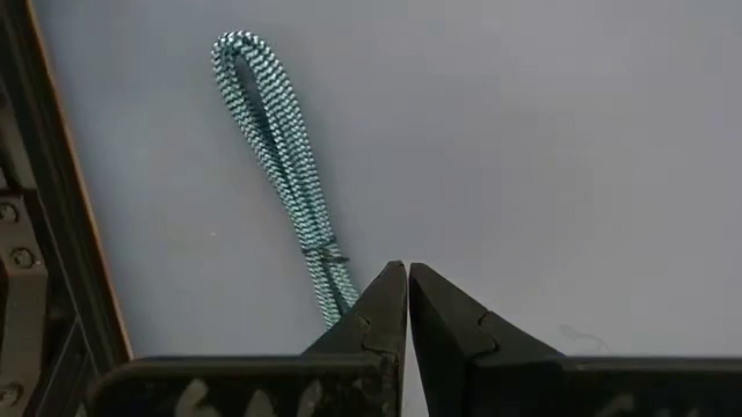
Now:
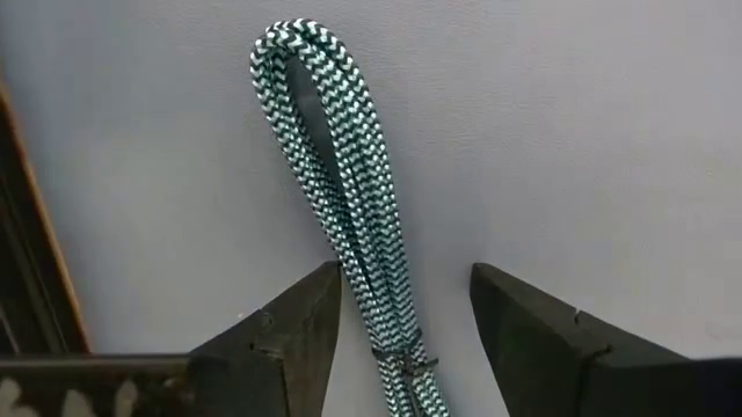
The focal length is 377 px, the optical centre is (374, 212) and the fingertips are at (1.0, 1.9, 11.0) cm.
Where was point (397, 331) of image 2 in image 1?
[319, 233]
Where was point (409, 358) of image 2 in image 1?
[327, 252]
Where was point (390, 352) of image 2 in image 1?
[313, 248]
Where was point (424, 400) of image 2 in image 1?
[339, 282]
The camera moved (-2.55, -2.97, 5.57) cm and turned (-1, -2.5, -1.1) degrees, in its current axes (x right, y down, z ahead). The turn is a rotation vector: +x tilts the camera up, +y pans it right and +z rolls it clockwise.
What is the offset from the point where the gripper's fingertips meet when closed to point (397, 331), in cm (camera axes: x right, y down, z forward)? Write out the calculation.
In image 1: (319, 233)
Lens distortion: small
With the camera's turn undone = (319, 233) rotated by (1, 2.5, 1.1) degrees = (335, 225)
Shift in y = 225 - 331 = -106 px
Pixels from centre = 225 - 212 = 13 px
Depth = (focal length × move down - pixels from centre × move ahead) / shift = (377 × (-2.97) - 13 × 5.57) / (-106) = (-1119.69 - 72.41) / (-106) = -1192.1 / (-106) = 11.2 cm
Right of the camera = (x - centre x) × depth / focal length = (397 - 374) × 11.2 / 377 = 0.7 cm
Down from the camera = (y - centre y) × depth / focal length = (331 - 212) × 11.2 / 377 = 3.5 cm
Offset = (right, down, depth) - fingertips = (0.7, 3.5, 11.2) - (1.0, 1.9, 11.0) = (-0.3, 1.6, 0.2) cm
Is that point where the fingertips would close? maybe
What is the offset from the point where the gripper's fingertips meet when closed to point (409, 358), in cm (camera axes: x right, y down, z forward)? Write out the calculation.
In image 1: (327, 252)
Lens distortion: small
With the camera's turn undone = (327, 252) rotated by (1, 2.5, 1.1) degrees = (343, 244)
Shift in y = 244 - 358 = -114 px
Pixels from centre = 244 - 212 = 32 px
Depth = (focal length × move down - pixels from centre × move ahead) / shift = (377 × (-2.97) - 32 × 5.57) / (-114) = (-1119.69 - 178.24) / (-114) = -1297.93 / (-114) = 11.4 cm
Right of the camera = (x - centre x) × depth / focal length = (409 - 374) × 11.4 / 377 = 1.1 cm
Down from the camera = (y - centre y) × depth / focal length = (358 - 212) × 11.4 / 377 = 4.4 cm
Offset = (right, down, depth) - fingertips = (1.1, 4.4, 11.4) - (1.0, 1.9, 11.0) = (0.1, 2.5, 0.4) cm
Is that point where the fingertips would close? no
